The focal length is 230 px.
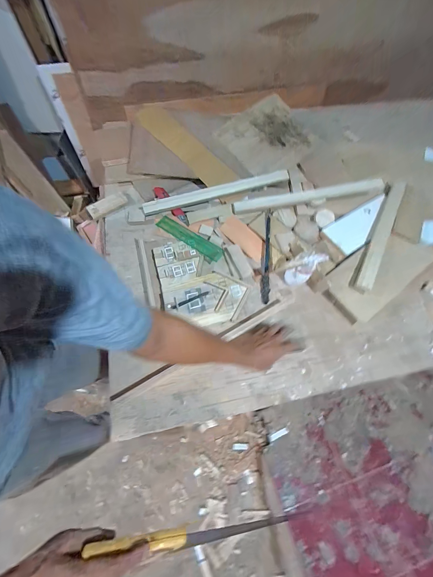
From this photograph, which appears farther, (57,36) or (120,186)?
(57,36)

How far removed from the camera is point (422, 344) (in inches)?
25.44

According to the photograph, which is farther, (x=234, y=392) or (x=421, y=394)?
(x=421, y=394)

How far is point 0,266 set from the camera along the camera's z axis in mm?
155

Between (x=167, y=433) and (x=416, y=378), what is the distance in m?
1.28

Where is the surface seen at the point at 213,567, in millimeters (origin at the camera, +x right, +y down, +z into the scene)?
(-12, 1119, 940)

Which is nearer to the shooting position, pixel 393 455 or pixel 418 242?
pixel 418 242

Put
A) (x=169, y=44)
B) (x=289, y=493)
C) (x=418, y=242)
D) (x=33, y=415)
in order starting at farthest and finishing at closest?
(x=169, y=44)
(x=289, y=493)
(x=418, y=242)
(x=33, y=415)

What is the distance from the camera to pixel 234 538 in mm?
980

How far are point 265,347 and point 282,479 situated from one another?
2.776 ft

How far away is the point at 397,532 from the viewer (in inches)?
37.09

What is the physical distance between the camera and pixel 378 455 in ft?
3.47

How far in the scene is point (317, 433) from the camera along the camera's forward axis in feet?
3.54

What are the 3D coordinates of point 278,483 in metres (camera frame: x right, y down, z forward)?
(0.262, 0.831, 0.998)

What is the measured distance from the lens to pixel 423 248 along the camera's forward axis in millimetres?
735

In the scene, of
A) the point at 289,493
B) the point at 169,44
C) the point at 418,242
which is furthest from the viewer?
the point at 169,44

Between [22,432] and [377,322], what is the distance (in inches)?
35.15

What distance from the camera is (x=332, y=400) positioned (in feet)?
3.71

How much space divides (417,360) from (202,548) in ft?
3.72

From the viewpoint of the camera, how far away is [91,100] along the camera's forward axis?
4.061 ft

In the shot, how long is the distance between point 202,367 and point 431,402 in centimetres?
127.3

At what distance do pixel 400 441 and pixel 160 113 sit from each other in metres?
1.75

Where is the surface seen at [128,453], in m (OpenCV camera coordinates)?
(-0.415, 0.781, 1.111)
